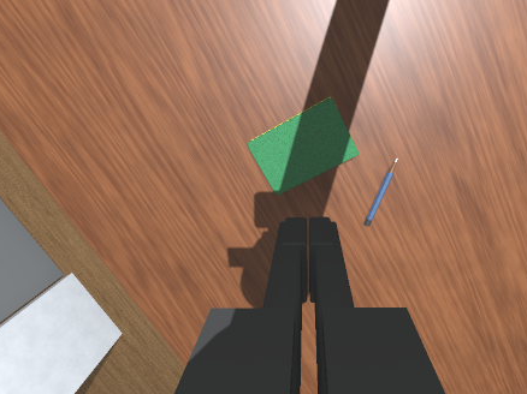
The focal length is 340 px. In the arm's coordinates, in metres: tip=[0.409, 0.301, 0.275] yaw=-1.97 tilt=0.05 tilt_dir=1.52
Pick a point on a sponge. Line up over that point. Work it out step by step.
Sponge: pixel (303, 147)
Where the gripper would land: (318, 144)
Offset right in the picture: about -0.016 m
Offset up in the picture: about -0.003 m
Picture right, in the arm's axes = (cos(yaw), sin(yaw)) = (cos(-1.97), sin(-1.97)) = (-0.389, -0.921)
Picture up, in the arm's axes = (-sin(yaw), cos(yaw)) = (0.921, -0.389)
Move = offset right * picture right + offset up * picture up = -0.016 * (-0.389, -0.921) + (-0.003) * (0.921, -0.389) = (0.003, 0.016) m
New position = tip + move = (0.409, 0.301) + (0.003, 0.016) = (0.412, 0.317) m
Length of the move = sqrt(0.003^2 + 0.016^2) = 0.016 m
Lined up before moving (within 0.02 m)? 0.016 < 0.02, so yes
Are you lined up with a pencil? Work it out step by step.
Pencil: pixel (380, 195)
Where the gripper would land: (318, 144)
Offset right in the picture: about 0.078 m
Offset up in the picture: about -0.067 m
Picture right, in the arm's axes = (cos(yaw), sin(yaw)) = (cos(-1.97), sin(-1.97)) = (-0.389, -0.921)
Picture up, in the arm's axes = (-sin(yaw), cos(yaw)) = (0.921, -0.389)
Move = offset right * picture right + offset up * picture up = 0.078 * (-0.389, -0.921) + (-0.067) * (0.921, -0.389) = (-0.092, -0.046) m
New position = tip + move = (0.409, 0.301) + (-0.092, -0.046) = (0.317, 0.255) m
Length of the move = sqrt((-0.092)^2 + (-0.046)^2) = 0.103 m
Lined up (within 0.02 m)? 0.103 >= 0.02, so no
